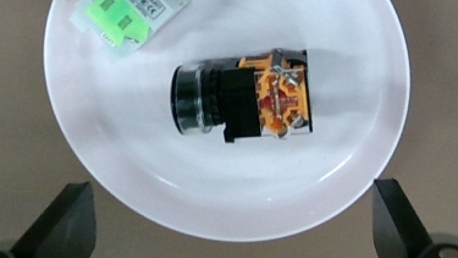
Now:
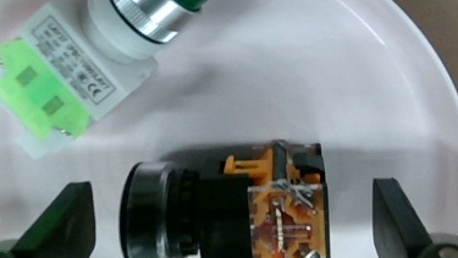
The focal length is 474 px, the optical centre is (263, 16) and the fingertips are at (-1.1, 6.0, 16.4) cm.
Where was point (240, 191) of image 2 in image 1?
[249, 75]
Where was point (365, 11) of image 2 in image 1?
out of view
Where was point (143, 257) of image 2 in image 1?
[188, 125]
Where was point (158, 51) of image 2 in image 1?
out of view
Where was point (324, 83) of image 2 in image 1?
[307, 7]
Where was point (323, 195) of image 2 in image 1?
[304, 74]
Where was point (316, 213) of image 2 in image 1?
[300, 87]
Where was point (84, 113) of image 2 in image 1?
[145, 26]
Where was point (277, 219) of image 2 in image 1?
[275, 94]
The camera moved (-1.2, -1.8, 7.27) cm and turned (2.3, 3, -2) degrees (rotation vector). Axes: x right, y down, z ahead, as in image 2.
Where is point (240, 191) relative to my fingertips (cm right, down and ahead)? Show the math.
Match in image 1: (249, 75)
Lens distortion: small
Corrected for the turn = (249, 75) rotated by (-2.3, -3, 2) degrees = (222, 94)
Parallax in y = 94 - 191 = -97 px
Pixels from centre = 94 - 16 = 78 px
Depth = (focal length · move down - pixels from centre · move ahead) / parallax = (474 · (-1.8) - 78 · 7.27) / (-97) = (-853.2 - 567.06) / (-97) = -1420.26 / (-97) = 14.6 cm
Right of the camera = (x - centre x) · depth / focal length = (240 - 263) · 14.6 / 474 = -0.7 cm
Down from the camera = (y - centre y) · depth / focal length = (191 - 16) · 14.6 / 474 = 5.4 cm
From the fingertips = (right, down, depth) - fingertips = (-0.7, 5.4, 14.6) - (-1.1, 6.0, 16.4) = (0.4, -0.6, -1.8) cm
If I closed now, would that point be between the fingertips? yes
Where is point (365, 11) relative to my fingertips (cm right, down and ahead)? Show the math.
Match in image 1: out of view, so can't triangulate
Depth ≈ 14.9 cm
Right of the camera = (x - centre x) · depth / focal length = (365 - 263) · 14.9 / 474 = 3.2 cm
Down from the camera = (y - centre y) · depth / focal length = (11 - 16) · 14.9 / 474 = -0.2 cm
From the fingertips = (right, down, depth) - fingertips = (3.2, -0.2, 14.9) - (-1.1, 6.0, 16.4) = (4.3, -6.2, -1.5) cm
If I closed now, would that point be between the fingertips? no
